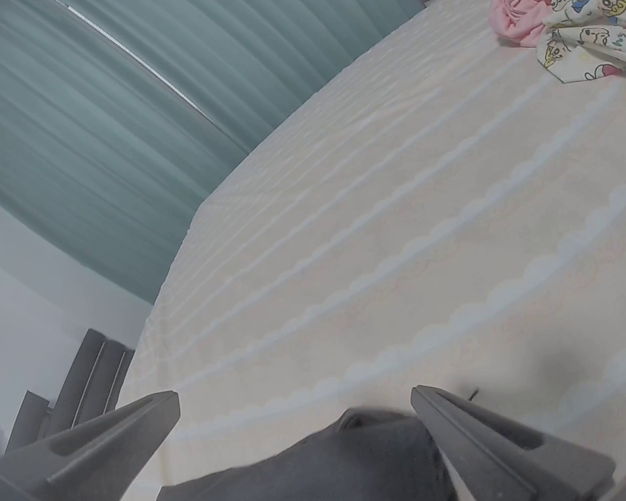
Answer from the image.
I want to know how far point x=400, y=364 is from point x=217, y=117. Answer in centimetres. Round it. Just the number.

150

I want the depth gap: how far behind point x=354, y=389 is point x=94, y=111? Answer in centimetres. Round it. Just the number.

90

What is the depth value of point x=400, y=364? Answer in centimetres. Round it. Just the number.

16

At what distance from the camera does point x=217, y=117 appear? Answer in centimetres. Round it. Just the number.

127

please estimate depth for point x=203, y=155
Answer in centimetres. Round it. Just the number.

139

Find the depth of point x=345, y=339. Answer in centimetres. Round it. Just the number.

20

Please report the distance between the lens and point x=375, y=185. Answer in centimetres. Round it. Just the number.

30

